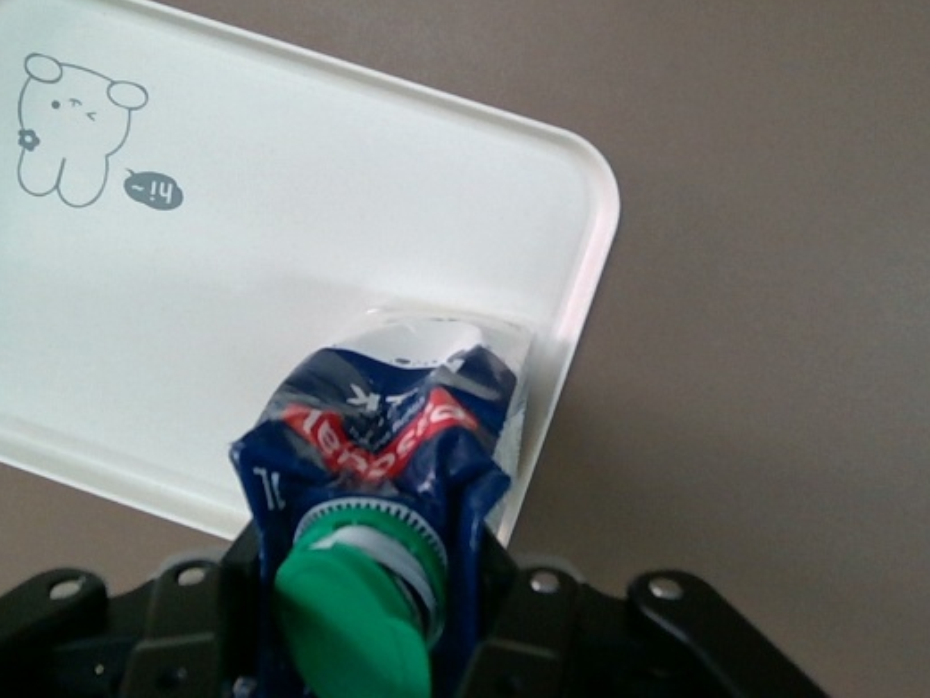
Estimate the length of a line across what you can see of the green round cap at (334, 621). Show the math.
True size ≈ 2.3 cm
Opposite edges: (279, 621), (416, 621)
Apparent size = 416 − 279 = 137 px
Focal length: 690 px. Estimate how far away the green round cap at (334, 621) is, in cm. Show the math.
Depth = focal length × true size / apparent size = 690 × 2.3 / 137 = 11.6 cm
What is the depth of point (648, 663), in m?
0.096
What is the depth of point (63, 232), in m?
0.315
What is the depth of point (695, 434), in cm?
31.1
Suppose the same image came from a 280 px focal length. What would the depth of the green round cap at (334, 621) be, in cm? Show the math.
Depth = focal length × true size / apparent size = 280 × 2.3 / 137 = 4.7 cm
